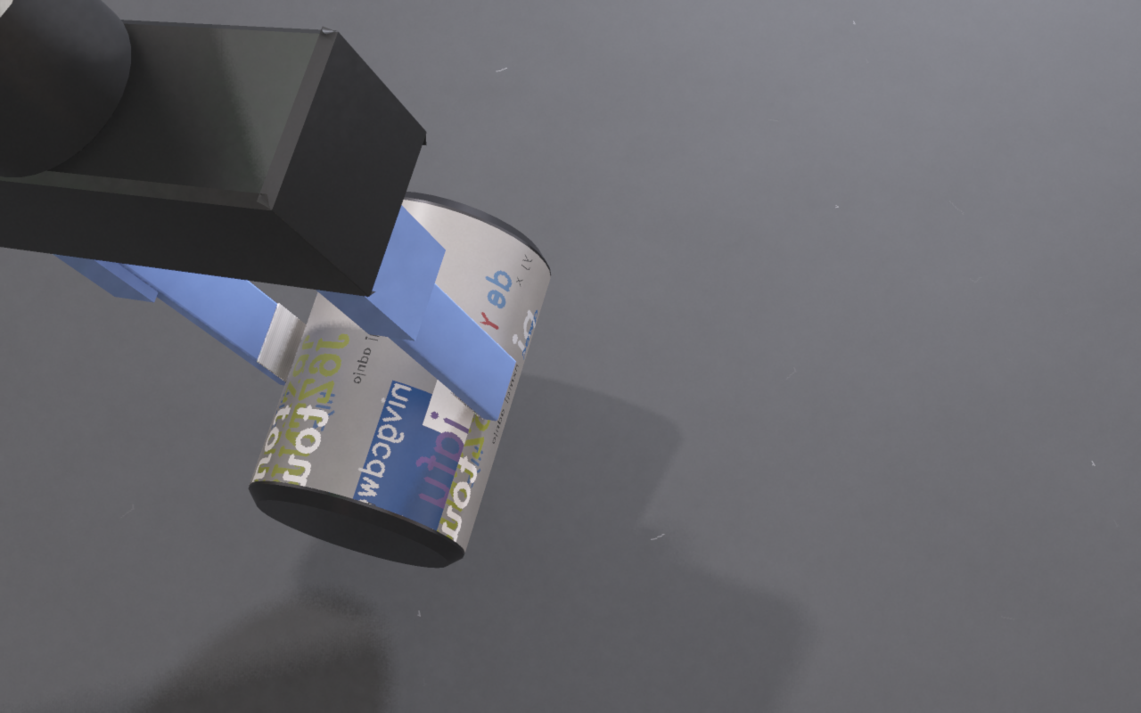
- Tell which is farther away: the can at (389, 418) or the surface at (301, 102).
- The can at (389, 418)
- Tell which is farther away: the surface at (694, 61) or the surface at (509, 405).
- The surface at (694, 61)
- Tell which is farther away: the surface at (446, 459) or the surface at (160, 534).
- The surface at (160, 534)
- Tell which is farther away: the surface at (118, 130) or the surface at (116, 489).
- The surface at (116, 489)
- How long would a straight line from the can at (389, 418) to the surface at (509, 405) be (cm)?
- 5.2 cm
